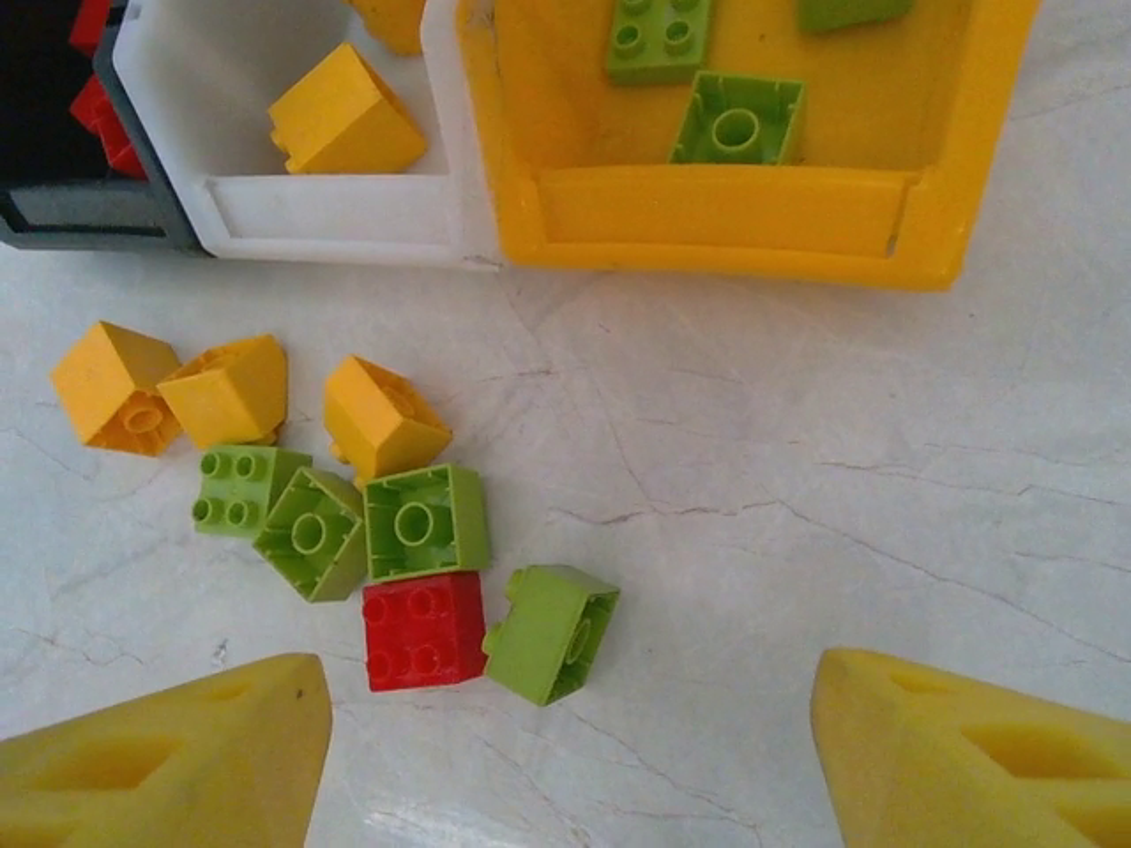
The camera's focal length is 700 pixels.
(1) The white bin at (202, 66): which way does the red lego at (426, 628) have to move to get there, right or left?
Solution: left
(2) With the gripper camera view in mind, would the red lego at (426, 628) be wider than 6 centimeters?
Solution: No
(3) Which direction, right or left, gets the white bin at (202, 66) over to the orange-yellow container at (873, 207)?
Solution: right
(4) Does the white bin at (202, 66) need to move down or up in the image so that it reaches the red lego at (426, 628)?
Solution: down
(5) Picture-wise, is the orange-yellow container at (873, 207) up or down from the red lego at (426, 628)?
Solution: up
